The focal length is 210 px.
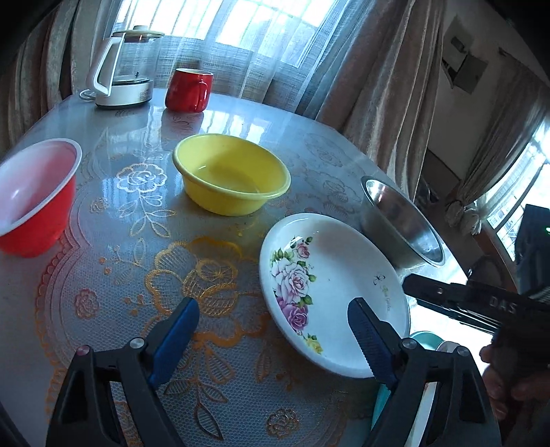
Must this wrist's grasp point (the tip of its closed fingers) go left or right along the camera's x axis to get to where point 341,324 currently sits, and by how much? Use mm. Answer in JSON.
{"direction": "right", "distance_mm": 56}

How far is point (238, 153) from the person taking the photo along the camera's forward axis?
0.221m

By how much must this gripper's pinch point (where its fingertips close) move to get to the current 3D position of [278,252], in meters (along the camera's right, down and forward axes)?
(0.004, -0.024, 0.035)

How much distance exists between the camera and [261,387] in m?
0.103

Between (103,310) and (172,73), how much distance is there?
0.868 meters

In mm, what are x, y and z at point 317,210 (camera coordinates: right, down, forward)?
(55, -36, 258)

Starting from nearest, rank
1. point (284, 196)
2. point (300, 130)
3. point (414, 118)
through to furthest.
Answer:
point (284, 196) < point (300, 130) < point (414, 118)

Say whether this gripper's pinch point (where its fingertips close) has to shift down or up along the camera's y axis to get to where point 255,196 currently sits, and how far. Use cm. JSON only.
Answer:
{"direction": "up", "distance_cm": 6.7}

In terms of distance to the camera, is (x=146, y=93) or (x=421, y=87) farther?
(x=421, y=87)

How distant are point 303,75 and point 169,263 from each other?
1.018 metres

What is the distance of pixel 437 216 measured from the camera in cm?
158.7

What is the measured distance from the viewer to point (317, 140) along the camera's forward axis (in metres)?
0.501

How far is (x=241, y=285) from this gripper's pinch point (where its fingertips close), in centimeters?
2.8

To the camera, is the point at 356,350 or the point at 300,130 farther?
the point at 300,130

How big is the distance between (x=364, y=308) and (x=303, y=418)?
82mm

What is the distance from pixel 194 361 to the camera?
100 mm

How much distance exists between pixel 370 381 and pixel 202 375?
127 millimetres

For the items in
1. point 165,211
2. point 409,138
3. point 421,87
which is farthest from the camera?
point 409,138

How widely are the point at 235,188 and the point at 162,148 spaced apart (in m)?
0.118

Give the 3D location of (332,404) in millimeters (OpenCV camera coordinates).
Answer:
(41, 112, 107)

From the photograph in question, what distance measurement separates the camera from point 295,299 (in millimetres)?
150

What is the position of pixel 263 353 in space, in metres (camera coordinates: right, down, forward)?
(-0.006, 0.072, 0.119)

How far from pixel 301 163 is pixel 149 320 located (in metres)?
0.325

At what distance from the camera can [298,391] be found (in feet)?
0.355

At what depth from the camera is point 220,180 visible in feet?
0.704

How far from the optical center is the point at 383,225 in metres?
0.222

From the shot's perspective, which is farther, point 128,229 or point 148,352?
point 128,229
